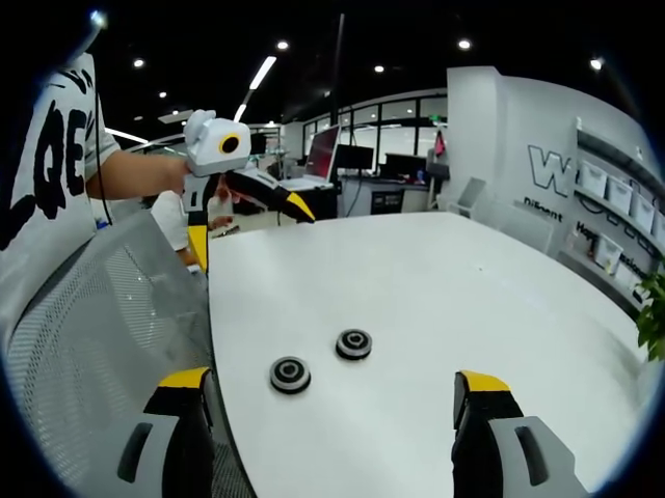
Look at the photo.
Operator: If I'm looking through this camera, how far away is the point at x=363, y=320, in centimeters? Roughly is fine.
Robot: 31 cm.
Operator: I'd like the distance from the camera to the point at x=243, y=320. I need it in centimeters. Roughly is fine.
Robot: 29 cm.
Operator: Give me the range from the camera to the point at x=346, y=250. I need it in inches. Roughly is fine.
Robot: 21 in.
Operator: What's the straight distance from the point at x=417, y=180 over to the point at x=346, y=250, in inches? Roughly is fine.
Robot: 87 in.
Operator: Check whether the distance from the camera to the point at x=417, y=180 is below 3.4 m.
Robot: Yes.
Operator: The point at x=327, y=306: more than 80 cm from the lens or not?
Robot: No.
